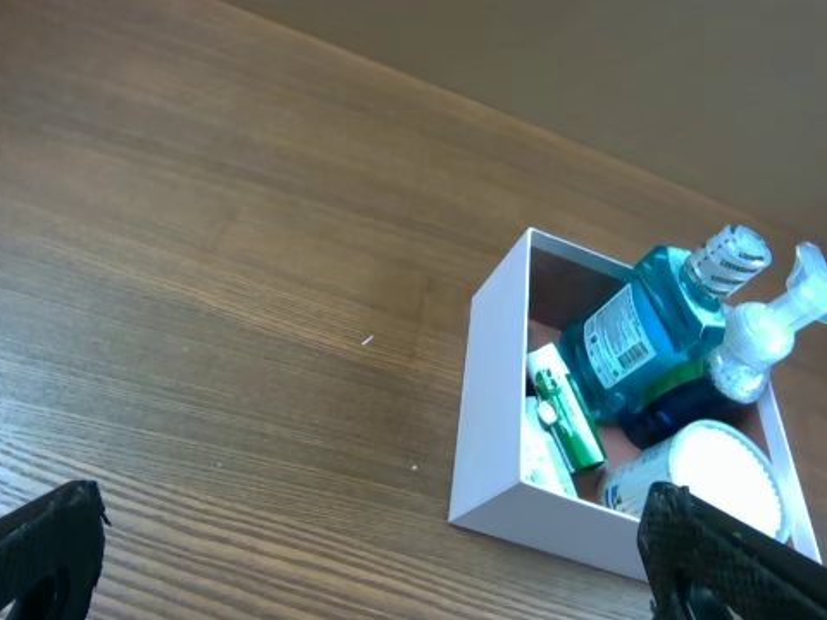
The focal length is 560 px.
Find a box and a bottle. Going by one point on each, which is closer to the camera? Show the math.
Box: pixel (552, 283), depth ≈ 43.5 cm
Bottle: pixel (655, 328), depth ≈ 35.9 cm
Compare the depths: 35.9 < 43.5
Closer to the camera: bottle
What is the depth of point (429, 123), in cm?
59.3
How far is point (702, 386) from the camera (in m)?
0.374
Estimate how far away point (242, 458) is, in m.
0.340
